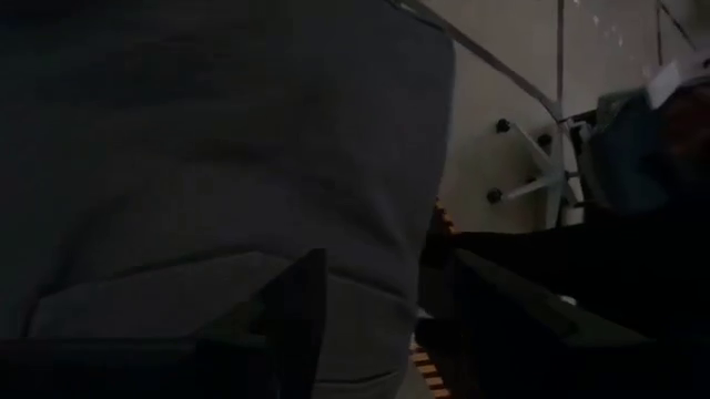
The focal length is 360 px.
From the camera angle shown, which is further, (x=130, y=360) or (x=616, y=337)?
(x=616, y=337)

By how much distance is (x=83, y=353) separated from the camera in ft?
0.113

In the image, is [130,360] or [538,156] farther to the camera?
[538,156]

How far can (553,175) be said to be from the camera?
1.882 meters

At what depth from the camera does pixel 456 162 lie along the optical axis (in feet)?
5.365

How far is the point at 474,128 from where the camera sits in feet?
5.729

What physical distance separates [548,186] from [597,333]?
6.925ft

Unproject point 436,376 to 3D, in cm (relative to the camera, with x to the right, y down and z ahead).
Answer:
(28.6, 63.0, 129.9)

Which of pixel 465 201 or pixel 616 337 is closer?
pixel 616 337

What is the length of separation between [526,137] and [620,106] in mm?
521

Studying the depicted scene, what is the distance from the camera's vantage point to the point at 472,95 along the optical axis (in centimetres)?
177.8

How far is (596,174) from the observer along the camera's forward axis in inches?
59.56

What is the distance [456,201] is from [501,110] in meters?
0.660

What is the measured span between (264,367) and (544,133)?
7.743 feet

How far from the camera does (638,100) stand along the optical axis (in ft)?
4.499

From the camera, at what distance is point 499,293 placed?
0.074 metres

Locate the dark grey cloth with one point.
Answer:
(222, 144)

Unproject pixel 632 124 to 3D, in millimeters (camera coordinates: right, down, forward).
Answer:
(1080, -308, 1395)
